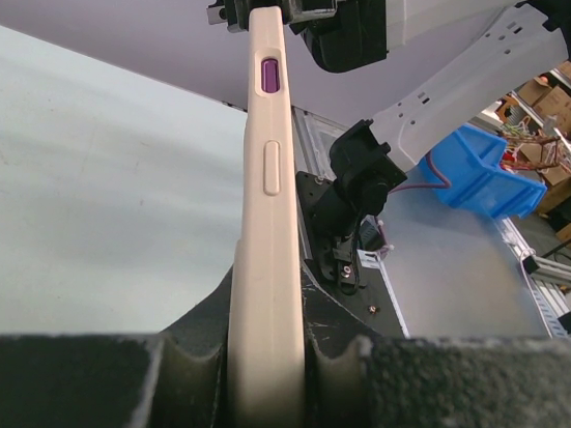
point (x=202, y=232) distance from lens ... 451 mm.
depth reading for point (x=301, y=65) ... 724 mm.
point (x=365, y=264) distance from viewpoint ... 549 mm.
